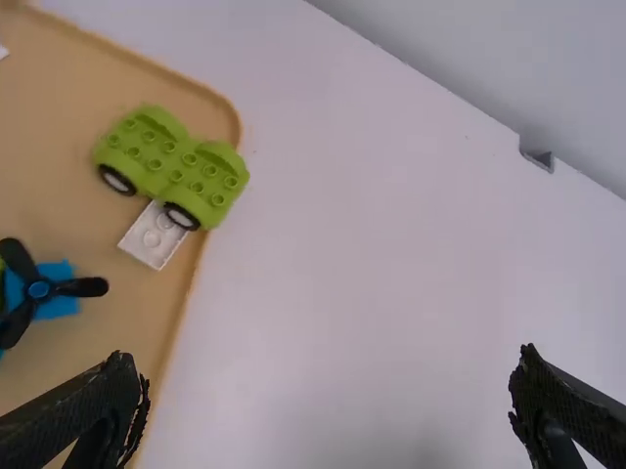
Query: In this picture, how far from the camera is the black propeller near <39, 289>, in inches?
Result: About 8 in.
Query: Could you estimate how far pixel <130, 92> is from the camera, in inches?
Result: I'd estimate 11 in.
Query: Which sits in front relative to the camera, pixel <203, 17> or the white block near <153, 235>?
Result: The white block near <153, 235> is the nearer one.
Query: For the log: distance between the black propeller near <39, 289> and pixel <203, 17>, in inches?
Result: My estimate is 10 in.
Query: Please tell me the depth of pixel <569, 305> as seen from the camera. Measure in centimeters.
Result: That's 46 cm.
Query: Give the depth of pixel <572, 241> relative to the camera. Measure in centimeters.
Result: I'd estimate 49 cm.
